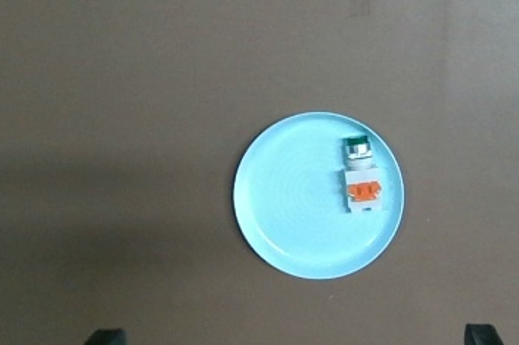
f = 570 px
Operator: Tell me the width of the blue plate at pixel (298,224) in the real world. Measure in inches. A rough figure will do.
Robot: 7 inches
